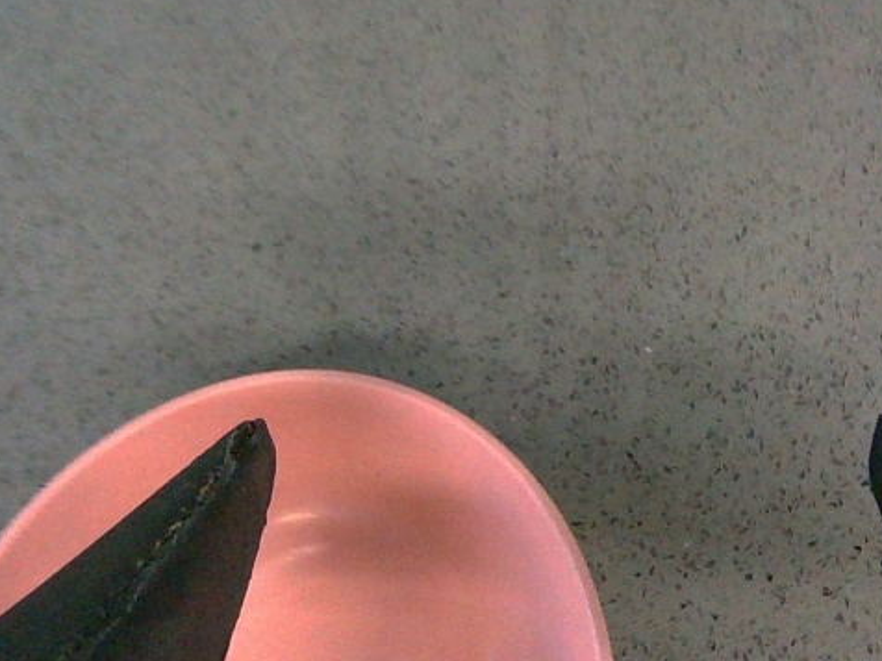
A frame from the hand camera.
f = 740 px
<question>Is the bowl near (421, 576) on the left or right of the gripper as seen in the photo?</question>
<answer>left</answer>
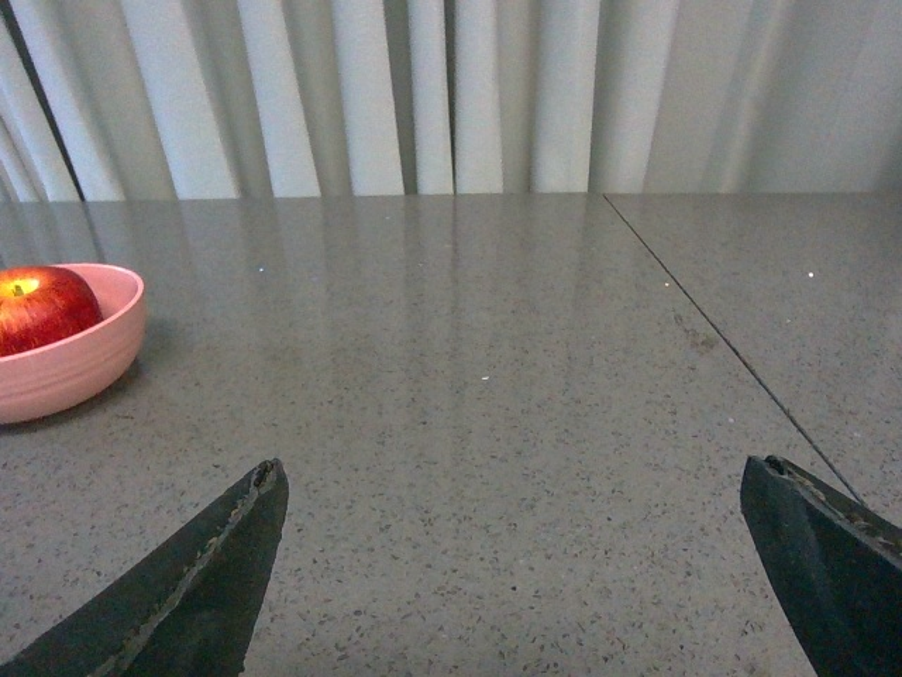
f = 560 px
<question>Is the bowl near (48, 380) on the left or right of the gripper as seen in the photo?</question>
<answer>left</answer>
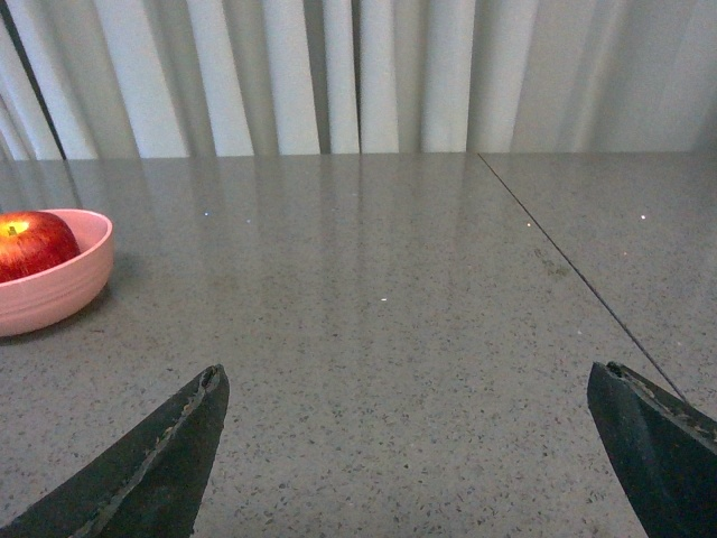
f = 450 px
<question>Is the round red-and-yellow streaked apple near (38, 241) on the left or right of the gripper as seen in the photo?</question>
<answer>left</answer>
